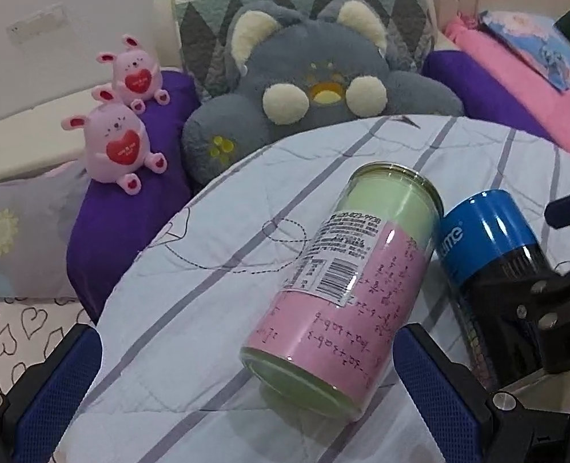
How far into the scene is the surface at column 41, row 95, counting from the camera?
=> 966 mm
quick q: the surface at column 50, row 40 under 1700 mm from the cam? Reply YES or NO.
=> YES
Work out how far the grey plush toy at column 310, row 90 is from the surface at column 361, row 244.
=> 618 mm
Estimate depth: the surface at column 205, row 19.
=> 723 mm
